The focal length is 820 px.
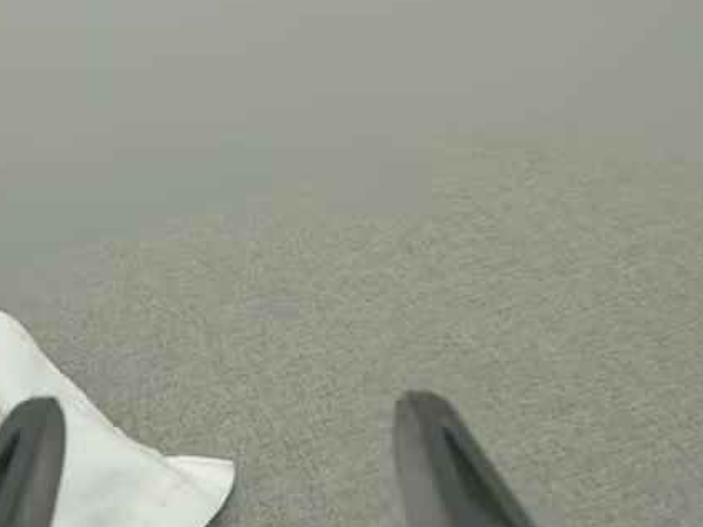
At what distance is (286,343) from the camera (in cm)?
29.5

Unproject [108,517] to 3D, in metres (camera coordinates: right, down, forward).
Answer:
(-0.063, 0.067, 0.204)

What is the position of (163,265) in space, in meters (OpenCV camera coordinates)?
(-0.086, 0.000, 0.372)

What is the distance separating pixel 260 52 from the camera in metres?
0.686

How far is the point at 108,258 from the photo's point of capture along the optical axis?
0.390 metres

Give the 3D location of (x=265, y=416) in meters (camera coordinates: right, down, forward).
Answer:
(-0.028, 0.049, 0.259)

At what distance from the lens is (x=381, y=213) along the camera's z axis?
388 millimetres

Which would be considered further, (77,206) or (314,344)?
(77,206)

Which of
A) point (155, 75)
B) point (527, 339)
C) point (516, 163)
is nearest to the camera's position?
point (527, 339)

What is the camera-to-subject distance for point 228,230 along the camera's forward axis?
1.309ft

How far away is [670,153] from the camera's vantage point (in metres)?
0.428

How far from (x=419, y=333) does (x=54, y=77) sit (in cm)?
46.2

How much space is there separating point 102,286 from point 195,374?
9.7 centimetres

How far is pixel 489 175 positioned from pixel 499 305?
0.412 feet

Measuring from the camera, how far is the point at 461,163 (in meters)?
0.439

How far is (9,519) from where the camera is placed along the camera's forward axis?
0.076 meters

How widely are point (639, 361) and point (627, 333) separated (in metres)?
0.015

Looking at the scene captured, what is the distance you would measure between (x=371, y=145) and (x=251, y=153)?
4.30 inches

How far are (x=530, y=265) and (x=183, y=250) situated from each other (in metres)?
0.156

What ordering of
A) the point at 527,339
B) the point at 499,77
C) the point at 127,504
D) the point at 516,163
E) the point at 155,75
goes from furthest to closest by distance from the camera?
the point at 499,77, the point at 155,75, the point at 516,163, the point at 527,339, the point at 127,504

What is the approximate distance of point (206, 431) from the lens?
255 mm

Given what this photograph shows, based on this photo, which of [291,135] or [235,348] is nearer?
[235,348]
